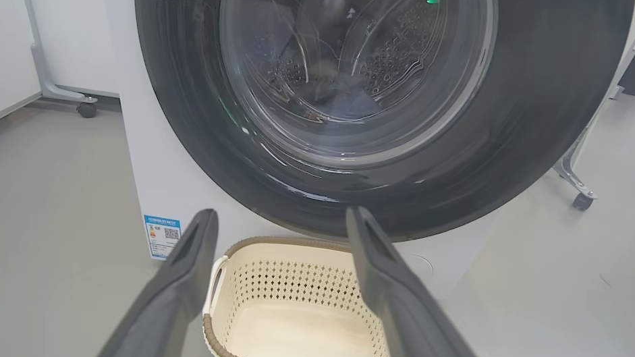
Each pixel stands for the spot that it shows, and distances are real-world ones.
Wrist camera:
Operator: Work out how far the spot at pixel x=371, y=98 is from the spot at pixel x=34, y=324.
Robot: Somewhere around 55.2cm.
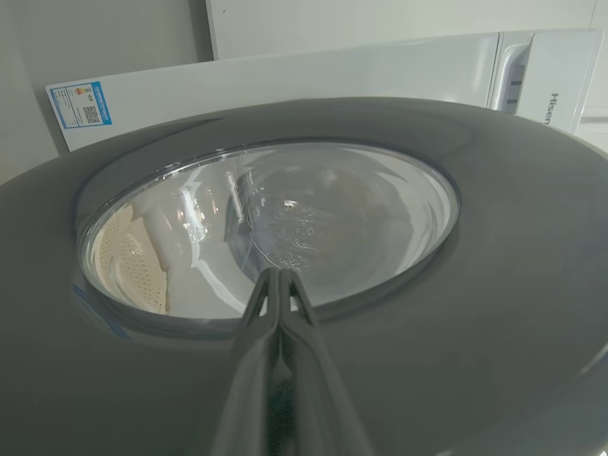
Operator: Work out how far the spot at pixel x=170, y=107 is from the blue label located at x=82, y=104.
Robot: Somewhere around 13.7cm.
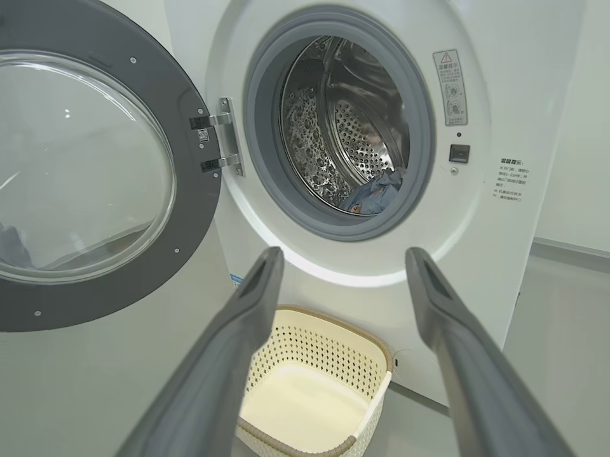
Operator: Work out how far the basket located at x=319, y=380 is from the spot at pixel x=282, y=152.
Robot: Somewhere around 43.3cm.
